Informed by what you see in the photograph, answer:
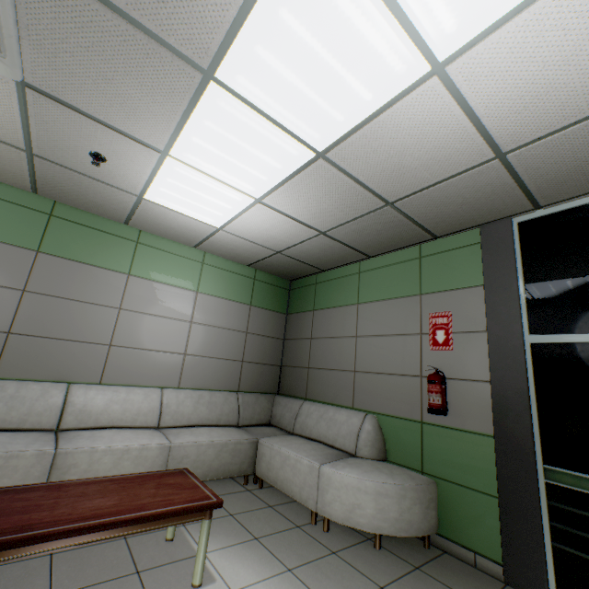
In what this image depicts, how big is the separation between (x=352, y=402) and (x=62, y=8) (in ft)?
14.7

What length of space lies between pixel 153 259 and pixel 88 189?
4.10 ft

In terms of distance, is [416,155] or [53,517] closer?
[53,517]

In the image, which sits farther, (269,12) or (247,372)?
(247,372)

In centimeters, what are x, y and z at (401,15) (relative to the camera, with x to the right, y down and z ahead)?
(55, -143, 151)

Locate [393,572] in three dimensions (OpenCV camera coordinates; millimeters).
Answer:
(813, 2288, 2420)

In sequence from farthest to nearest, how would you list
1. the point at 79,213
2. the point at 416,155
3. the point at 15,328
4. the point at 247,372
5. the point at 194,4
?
1. the point at 247,372
2. the point at 79,213
3. the point at 15,328
4. the point at 416,155
5. the point at 194,4

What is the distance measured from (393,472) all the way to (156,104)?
388 cm

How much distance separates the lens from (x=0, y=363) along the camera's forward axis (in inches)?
128

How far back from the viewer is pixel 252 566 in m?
2.31

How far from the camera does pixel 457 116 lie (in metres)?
2.01

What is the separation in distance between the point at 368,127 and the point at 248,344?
154 inches

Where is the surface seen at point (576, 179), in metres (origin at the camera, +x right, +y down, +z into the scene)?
(2.36, -0.97, 2.46)

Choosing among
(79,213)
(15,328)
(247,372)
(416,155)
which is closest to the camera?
(416,155)

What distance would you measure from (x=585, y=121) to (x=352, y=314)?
312 cm

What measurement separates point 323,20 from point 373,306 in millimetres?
3279

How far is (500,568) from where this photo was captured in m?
2.50

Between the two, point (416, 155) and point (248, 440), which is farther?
point (248, 440)

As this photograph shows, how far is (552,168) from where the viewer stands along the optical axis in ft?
7.81

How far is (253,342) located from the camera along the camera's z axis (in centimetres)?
525

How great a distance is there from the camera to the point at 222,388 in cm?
477

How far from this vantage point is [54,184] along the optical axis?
337cm

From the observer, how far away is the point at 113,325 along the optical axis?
3963mm
